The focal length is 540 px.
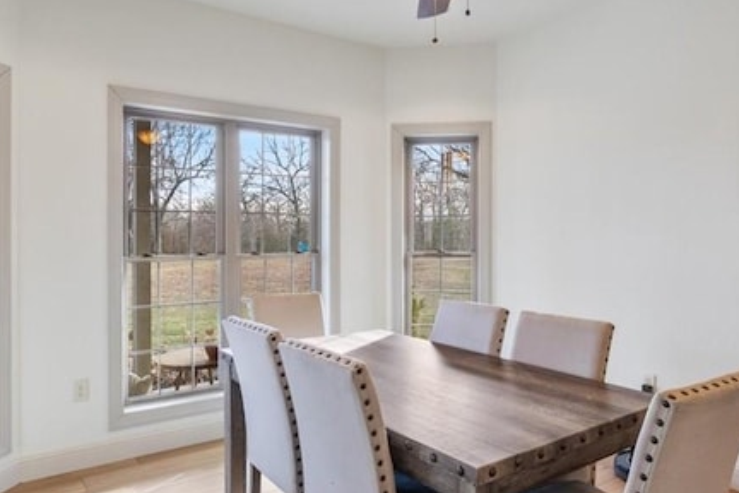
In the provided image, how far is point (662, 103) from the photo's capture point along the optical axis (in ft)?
10.3

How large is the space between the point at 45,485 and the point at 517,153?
3568 millimetres

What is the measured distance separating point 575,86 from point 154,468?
138 inches

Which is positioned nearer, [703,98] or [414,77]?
[703,98]

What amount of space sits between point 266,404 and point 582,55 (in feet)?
9.77

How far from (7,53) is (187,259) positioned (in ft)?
4.84

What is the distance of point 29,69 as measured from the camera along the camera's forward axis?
114 inches

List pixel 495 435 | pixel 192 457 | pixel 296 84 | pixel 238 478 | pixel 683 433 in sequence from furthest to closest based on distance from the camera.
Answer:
pixel 296 84
pixel 192 457
pixel 238 478
pixel 495 435
pixel 683 433

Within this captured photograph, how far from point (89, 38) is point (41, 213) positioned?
1026 millimetres

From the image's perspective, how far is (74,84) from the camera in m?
3.02

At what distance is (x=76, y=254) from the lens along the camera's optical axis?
3034mm

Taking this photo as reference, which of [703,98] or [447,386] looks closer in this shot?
[447,386]

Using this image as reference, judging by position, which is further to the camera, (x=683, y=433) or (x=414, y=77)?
(x=414, y=77)

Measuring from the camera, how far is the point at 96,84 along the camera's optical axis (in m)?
3.09

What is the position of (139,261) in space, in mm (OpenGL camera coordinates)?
(-1426, -91, -3356)

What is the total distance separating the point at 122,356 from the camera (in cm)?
321

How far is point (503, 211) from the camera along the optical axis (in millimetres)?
4035

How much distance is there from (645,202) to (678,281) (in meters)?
0.49

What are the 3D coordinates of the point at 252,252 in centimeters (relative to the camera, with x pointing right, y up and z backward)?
(-82, -4, -381)

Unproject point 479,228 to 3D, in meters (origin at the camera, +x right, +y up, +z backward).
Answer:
(0.84, 0.14, -4.12)

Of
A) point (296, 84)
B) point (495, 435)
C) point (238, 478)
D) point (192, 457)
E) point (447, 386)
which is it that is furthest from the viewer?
point (296, 84)

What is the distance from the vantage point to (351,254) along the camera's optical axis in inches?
161

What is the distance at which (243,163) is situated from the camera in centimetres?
377
